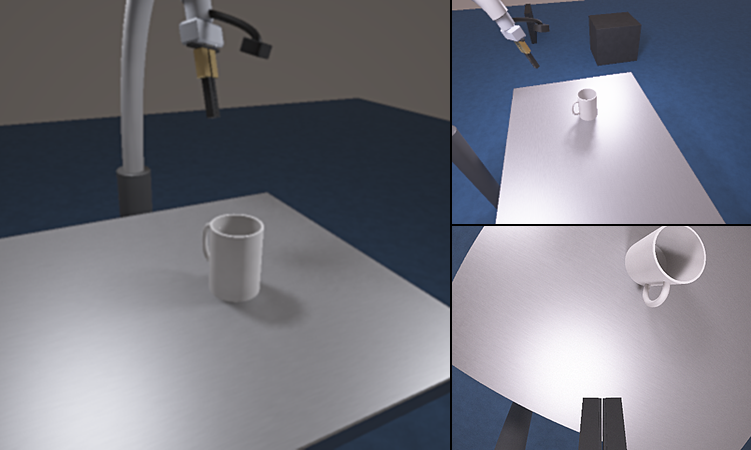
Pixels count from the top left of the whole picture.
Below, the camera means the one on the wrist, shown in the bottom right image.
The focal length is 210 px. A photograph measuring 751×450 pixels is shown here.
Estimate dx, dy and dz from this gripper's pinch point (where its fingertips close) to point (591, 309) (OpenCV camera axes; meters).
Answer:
(-0.017, -0.089, 0.231)

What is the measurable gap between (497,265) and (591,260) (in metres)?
0.16

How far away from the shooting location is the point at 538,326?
336 millimetres

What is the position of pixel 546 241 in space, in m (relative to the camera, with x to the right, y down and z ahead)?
(-0.089, -0.161, 0.309)

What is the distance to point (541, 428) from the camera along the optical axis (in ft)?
3.77

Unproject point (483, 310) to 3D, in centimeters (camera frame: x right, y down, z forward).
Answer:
(-20.1, -4.6, 31.2)

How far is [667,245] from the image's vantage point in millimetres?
316

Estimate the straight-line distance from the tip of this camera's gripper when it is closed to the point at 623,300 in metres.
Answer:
0.26

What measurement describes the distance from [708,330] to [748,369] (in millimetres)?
202

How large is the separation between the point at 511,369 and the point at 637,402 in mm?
252

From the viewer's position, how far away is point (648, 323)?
371 millimetres

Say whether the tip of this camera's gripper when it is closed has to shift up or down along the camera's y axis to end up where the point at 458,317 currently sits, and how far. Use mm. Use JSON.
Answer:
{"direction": "up", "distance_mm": 76}

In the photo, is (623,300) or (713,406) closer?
(623,300)

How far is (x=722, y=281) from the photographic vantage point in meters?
0.39

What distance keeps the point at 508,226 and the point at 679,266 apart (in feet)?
0.96

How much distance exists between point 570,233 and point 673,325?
0.25 meters

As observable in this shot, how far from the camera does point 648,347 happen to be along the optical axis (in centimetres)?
38.1

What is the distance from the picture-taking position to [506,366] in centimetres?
33.9

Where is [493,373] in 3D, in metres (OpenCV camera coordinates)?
(-0.195, 0.065, 0.336)

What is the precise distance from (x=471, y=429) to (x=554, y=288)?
1.25 meters

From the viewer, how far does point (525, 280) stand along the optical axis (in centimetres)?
31.6

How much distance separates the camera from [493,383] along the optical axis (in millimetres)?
339
